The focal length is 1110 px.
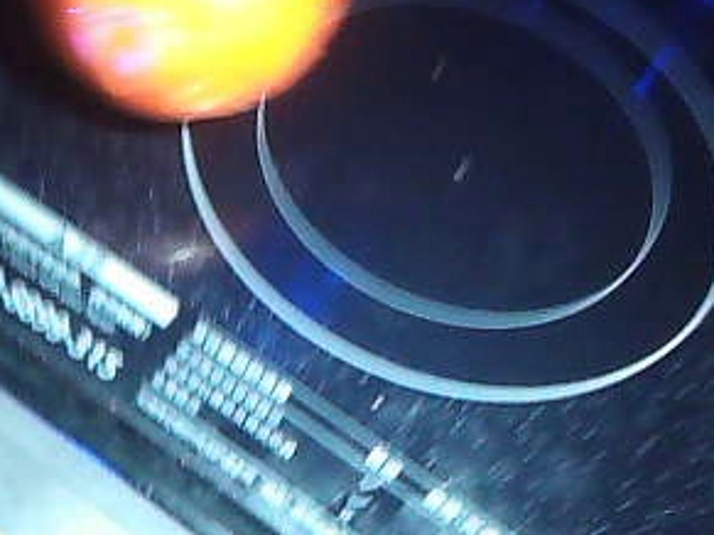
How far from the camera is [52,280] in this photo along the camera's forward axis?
27.5cm

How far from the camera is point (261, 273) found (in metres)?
0.289

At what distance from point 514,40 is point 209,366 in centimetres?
15.0

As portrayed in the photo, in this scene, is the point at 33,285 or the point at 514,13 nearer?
the point at 33,285

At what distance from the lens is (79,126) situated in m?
0.300

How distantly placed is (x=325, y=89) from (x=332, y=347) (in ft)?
0.275

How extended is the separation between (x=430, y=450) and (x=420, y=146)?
3.65 inches

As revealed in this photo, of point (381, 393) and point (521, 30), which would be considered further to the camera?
point (521, 30)

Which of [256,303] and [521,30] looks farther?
[521,30]

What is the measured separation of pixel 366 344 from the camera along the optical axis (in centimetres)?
28.6

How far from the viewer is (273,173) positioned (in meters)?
0.307

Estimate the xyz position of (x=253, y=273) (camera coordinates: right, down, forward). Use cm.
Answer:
(-2.7, 0.2, 28.9)

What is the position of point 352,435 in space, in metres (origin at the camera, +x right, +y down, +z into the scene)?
(-0.001, 0.041, 0.273)

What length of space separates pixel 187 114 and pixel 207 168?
0.018 metres

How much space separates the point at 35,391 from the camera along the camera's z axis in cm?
26.3

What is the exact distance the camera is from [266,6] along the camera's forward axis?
0.942 feet

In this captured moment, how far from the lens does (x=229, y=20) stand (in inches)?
11.24

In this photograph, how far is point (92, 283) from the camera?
0.910 feet

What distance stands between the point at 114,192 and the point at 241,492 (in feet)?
0.287

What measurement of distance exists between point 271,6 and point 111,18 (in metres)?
0.041

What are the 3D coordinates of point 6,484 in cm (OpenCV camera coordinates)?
(-8.5, 5.3, 26.5)
